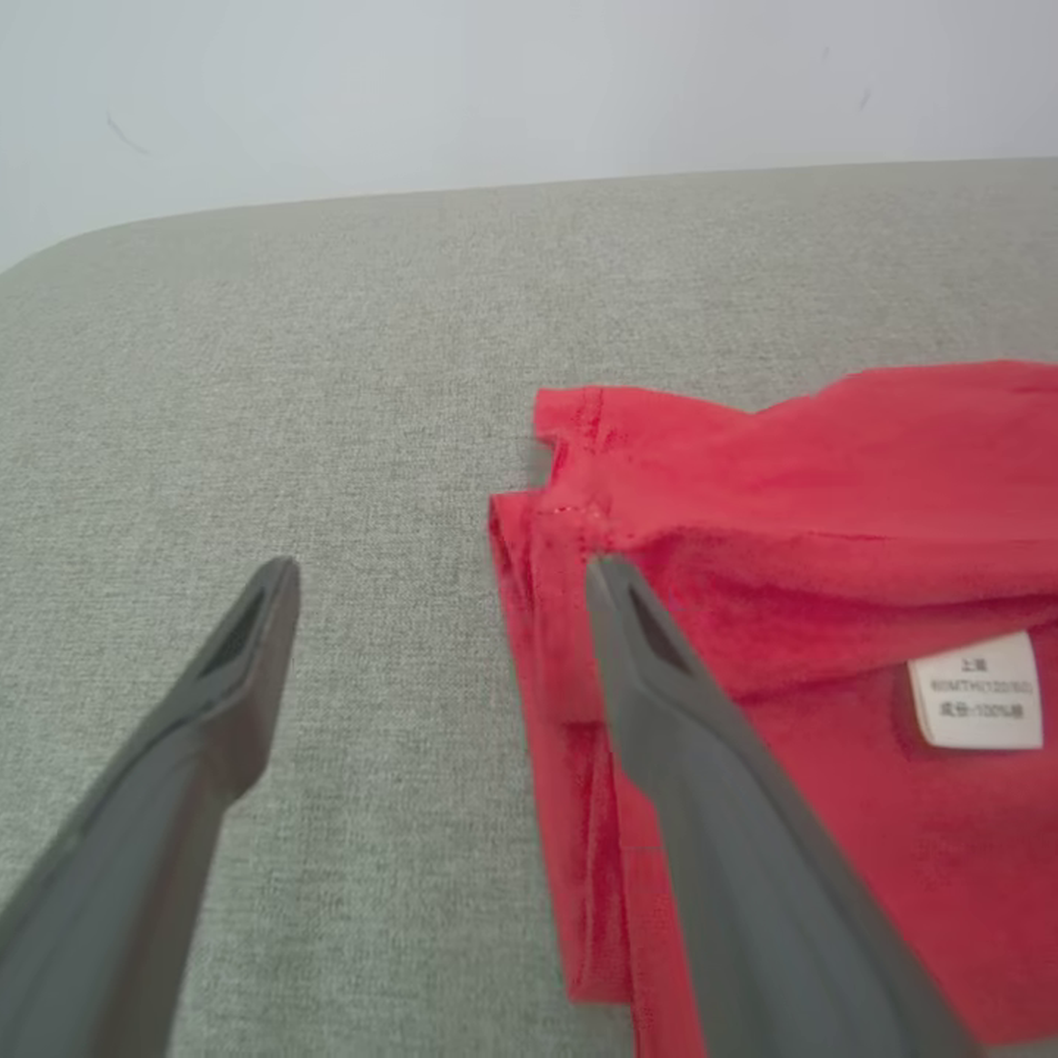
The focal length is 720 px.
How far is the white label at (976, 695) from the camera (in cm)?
14.9
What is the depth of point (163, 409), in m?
0.250
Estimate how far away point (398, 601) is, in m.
0.182
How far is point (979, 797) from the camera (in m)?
0.138
